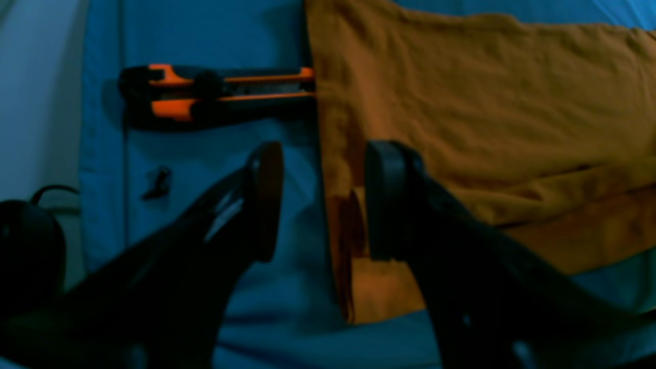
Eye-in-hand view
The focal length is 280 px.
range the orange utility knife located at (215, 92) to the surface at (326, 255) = 142 mm
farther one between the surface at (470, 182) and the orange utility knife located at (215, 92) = the surface at (470, 182)
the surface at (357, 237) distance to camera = 203 mm
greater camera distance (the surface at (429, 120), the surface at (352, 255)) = the surface at (429, 120)
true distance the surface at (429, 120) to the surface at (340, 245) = 127 mm
